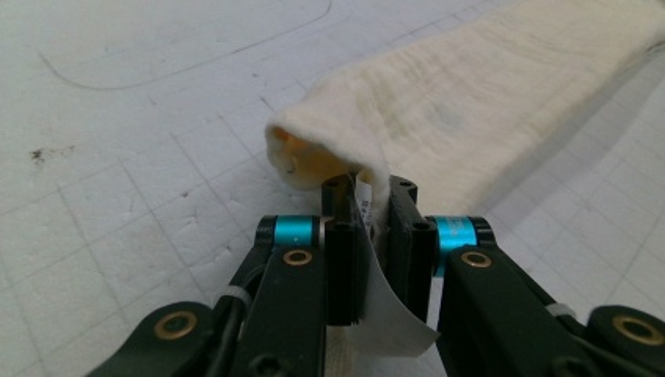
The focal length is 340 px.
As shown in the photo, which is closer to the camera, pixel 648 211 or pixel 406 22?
pixel 648 211

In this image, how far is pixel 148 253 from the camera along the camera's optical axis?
4.11 inches

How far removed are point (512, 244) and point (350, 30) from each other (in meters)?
0.132

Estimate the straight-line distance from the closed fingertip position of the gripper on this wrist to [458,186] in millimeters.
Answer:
44

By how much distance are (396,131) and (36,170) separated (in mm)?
128

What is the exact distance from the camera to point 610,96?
184mm

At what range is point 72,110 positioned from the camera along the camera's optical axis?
5.07 inches

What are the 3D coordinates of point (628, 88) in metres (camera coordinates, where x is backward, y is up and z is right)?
(-0.190, 0.056, 0.166)

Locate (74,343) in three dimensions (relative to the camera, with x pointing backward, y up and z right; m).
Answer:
(-0.089, -0.041, -0.068)

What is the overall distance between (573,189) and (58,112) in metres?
0.208

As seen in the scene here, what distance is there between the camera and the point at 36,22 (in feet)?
0.497

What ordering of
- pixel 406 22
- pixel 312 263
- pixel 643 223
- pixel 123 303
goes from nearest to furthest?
1. pixel 312 263
2. pixel 123 303
3. pixel 643 223
4. pixel 406 22

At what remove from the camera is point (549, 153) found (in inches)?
6.01

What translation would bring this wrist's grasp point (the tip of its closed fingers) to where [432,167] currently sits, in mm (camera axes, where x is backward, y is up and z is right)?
(-22, 16, 30)

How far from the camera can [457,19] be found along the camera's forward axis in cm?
20.4

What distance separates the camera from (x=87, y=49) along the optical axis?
0.147 meters

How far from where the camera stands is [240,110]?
141mm

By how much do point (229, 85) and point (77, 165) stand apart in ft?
0.212

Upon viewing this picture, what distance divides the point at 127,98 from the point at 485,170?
5.79 inches

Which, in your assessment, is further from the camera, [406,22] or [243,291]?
[406,22]

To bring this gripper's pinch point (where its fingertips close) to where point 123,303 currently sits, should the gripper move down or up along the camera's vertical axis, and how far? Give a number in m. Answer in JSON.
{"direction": "down", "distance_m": 0.025}

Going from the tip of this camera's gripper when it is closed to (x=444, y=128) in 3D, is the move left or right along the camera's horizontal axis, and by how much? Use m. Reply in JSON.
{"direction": "right", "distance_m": 0.039}

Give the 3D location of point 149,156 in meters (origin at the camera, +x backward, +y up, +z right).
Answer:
(-0.123, 0.012, -0.066)

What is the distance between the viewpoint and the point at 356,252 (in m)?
0.079

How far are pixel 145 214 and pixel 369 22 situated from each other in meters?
0.151

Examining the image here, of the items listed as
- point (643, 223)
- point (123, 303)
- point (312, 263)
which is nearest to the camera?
point (312, 263)

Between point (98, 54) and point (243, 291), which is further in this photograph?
point (98, 54)
